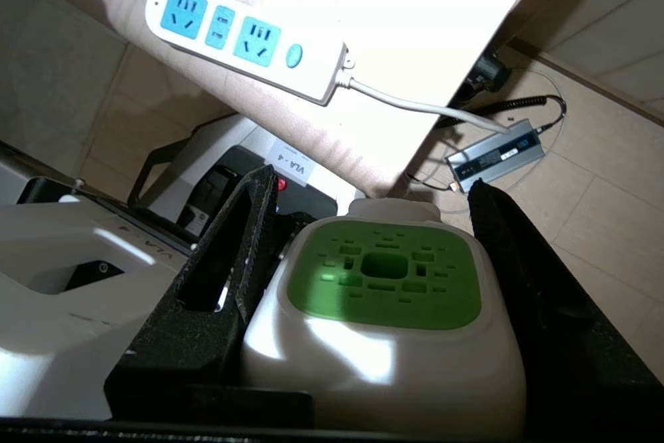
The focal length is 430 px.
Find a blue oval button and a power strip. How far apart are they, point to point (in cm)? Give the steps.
Blue oval button: pixel (295, 52), depth ≈ 36.5 cm
Power strip: pixel (215, 27), depth ≈ 36.7 cm
Offset in the image plane ≈ 7.2 cm
Depth offset = 36.7 - 36.5 = 0.2 cm
Total distance = √(offset in the image plane² + depth offset²) = √(7.2² + 0.2²) = 7.2 cm
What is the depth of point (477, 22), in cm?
38.5
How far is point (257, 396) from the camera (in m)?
0.061
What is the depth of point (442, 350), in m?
0.071
